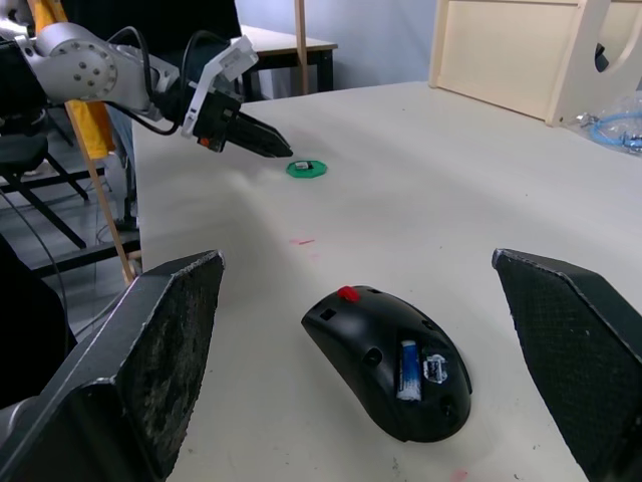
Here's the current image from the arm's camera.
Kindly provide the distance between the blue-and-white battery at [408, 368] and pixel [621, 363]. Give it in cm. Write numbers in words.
fourteen centimetres
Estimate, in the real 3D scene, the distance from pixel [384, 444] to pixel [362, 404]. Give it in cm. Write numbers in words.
two centimetres
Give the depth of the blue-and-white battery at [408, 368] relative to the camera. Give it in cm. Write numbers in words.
twenty centimetres
